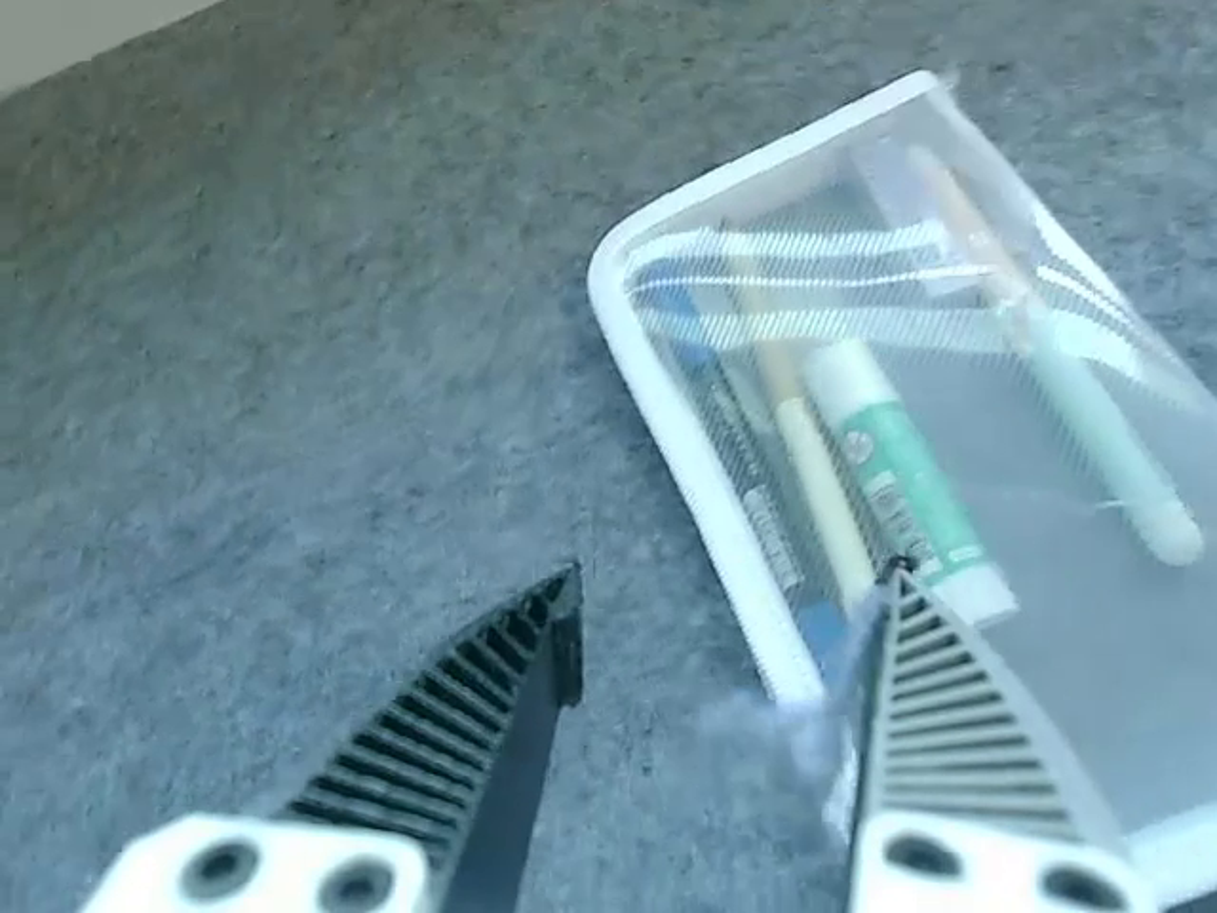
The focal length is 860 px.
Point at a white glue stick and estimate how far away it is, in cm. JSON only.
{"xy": [927, 527], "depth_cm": 21.2}
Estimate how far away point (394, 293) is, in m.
0.30
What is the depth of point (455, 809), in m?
0.09
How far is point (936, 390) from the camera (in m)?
0.24
